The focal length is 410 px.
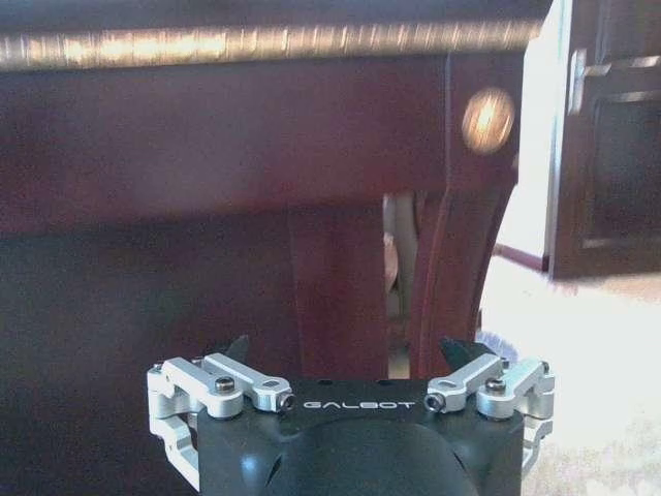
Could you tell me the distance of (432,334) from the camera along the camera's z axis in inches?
17.38

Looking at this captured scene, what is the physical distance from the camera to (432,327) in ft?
1.44

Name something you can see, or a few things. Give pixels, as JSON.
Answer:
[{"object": "table leg", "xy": [459, 258]}, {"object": "apron", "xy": [207, 144]}]
